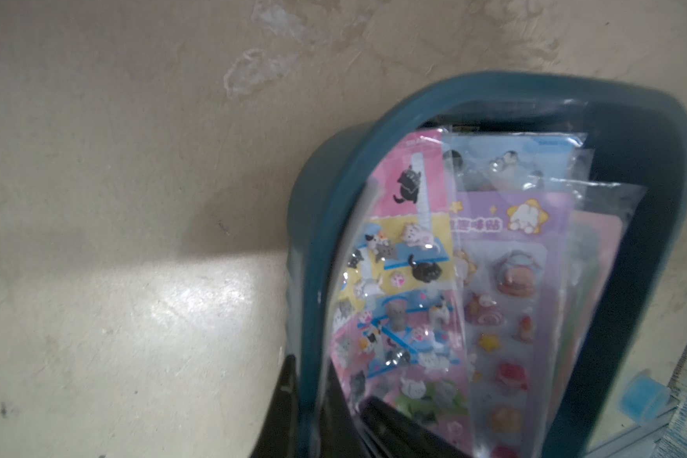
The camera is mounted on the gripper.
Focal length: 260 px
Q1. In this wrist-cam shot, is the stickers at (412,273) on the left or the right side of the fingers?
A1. right

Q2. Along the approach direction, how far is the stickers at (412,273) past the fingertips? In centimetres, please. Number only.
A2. 3.3

